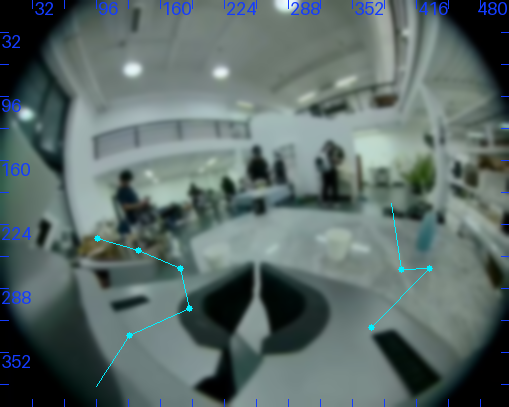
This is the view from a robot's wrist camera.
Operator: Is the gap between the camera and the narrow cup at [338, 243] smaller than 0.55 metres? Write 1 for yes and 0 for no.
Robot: 1
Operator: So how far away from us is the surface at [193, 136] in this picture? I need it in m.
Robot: The depth of the surface at [193, 136] is 3.81 metres.
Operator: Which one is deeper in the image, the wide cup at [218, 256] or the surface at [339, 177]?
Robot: Between the surface at [339, 177] and the wide cup at [218, 256], the greater distance from the camera belongs to the surface at [339, 177].
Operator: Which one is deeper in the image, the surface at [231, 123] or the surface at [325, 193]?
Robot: Measured from the camera, the farther of the surface at [325, 193] and the surface at [231, 123] is the surface at [231, 123].
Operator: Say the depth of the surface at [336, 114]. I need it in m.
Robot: The surface at [336, 114] is at a depth of 3.87 metres.
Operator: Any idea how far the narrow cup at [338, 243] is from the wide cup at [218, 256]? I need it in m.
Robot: Going straight from the narrow cup at [338, 243] to the wide cup at [218, 256] covers 0.31 metres.
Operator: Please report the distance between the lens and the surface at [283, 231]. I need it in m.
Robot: The distance between the lens and the surface at [283, 231] is 0.54 metres.
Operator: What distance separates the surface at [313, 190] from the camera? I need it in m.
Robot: In this image, the depth of the surface at [313, 190] is roughly 3.68 metres.
